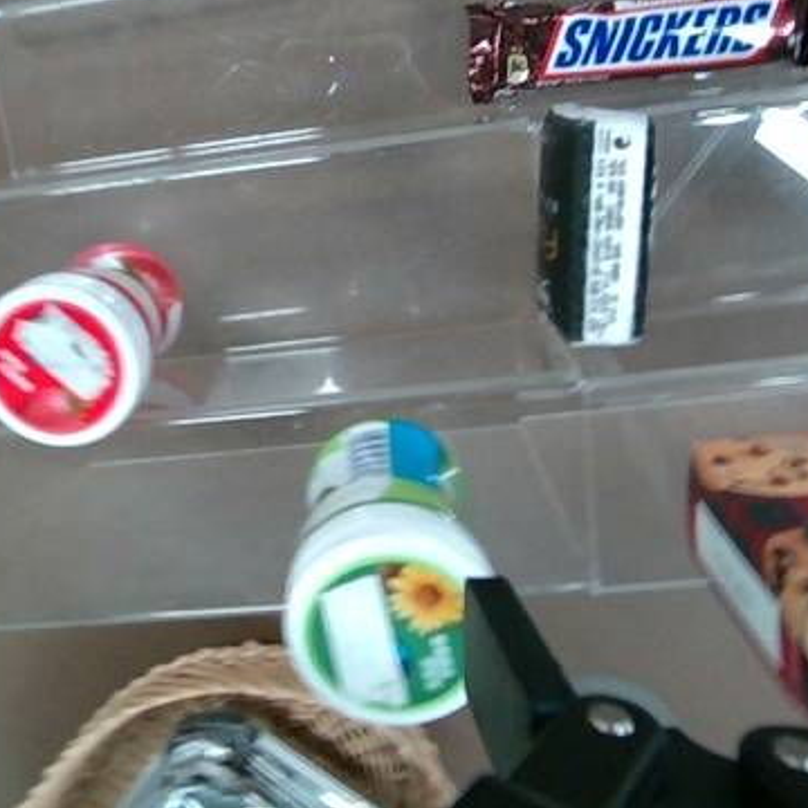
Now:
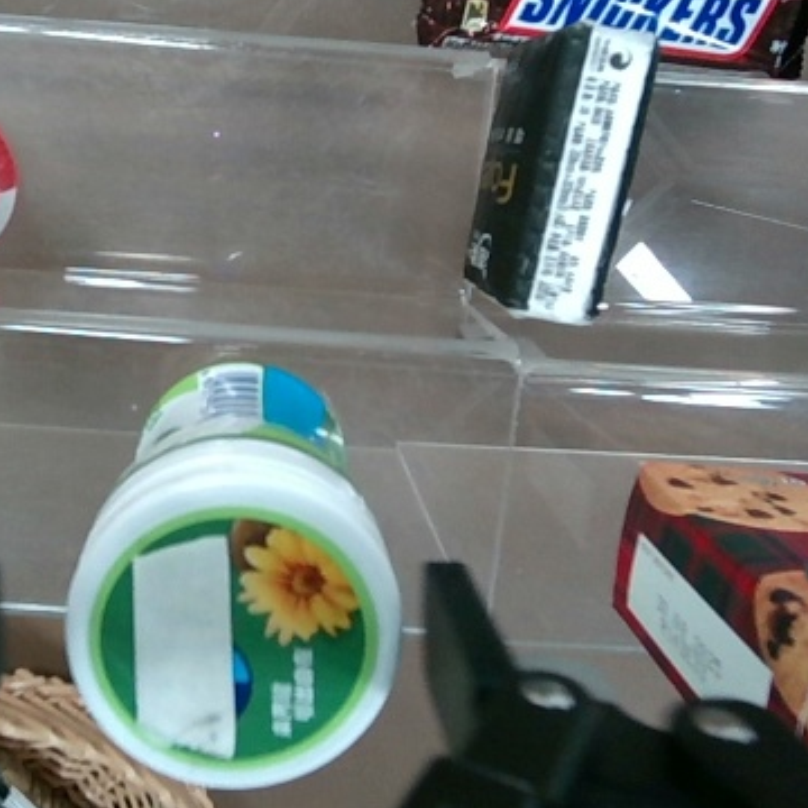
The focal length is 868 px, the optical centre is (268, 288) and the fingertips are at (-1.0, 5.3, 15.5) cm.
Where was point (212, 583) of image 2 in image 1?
[373, 604]
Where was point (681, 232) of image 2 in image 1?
[727, 221]
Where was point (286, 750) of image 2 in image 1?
[439, 697]
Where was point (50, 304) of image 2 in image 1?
[224, 390]
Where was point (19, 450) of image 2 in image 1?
[225, 503]
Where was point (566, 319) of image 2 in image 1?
[616, 342]
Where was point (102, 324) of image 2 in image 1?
[267, 406]
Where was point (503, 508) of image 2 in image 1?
[591, 493]
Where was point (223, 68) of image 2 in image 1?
[317, 173]
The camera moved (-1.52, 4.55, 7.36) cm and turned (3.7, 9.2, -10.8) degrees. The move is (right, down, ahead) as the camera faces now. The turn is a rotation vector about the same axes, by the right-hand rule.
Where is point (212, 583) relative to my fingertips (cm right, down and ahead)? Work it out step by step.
In image 1: (373, 604)
Lens distortion: small
Corrected for the turn = (373, 604) rotated by (-3.7, -9.2, 10.8) degrees = (167, 670)
Disparity in y = 670 − 583 = 87 px
Pixels from centre = 670 − 288 = 382 px
Depth = (focal length × move down − pixels from centre × move ahead) ÷ disparity = (868 × 4.55 − 382 × 7.36) ÷ 87 = (3949.4 − 2811.52) ÷ 87 = 1137.88 ÷ 87 = 13.1 cm
Right of the camera = (x − centre x) × depth ÷ focal length = (212 − 268) × 13.1 ÷ 868 = -0.8 cm
Down from the camera = (y − centre y) × depth ÷ focal length = (583 − 288) × 13.1 ÷ 868 = 4.5 cm
From the fingertips = (right, down, depth) − fingertips = (-0.8, 4.5, 13.1) − (-1.0, 5.3, 15.5) = (0.2, -0.8, -2.4) cm
If I closed now, would that point be between the fingertips? maybe
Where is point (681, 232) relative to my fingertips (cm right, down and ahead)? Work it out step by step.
In image 1: (727, 221)
Lens distortion: small
Corrected for the turn = (727, 221) rotated by (-3.7, -9.2, 10.8) degrees = (561, 348)
Disparity in x = 561 − 681 = -120 px
Pixels from centre = 561 − 268 = 293 px
Depth = (focal length × move right − pixels from centre × move ahead) ÷ disparity = (868 × (-1.52) − 293 × 7.36) ÷ (-120) = (-1319.36 − 2156.48) ÷ (-120) = -3475.84 ÷ (-120) = 29.0 cm
Right of the camera = (x − centre x) × depth ÷ focal length = (681 − 268) × 29.0 ÷ 868 = 13.8 cm
Down from the camera = (y − centre y) × depth ÷ focal length = (232 − 288) × 29.0 ÷ 868 = -1.9 cm
From the fingertips = (right, down, depth) − fingertips = (13.8, -1.9, 29.0) − (-1.0, 5.3, 15.5) = (14.8, -7.2, 13.5) cm
If I closed now, would that point be between the fingertips? no
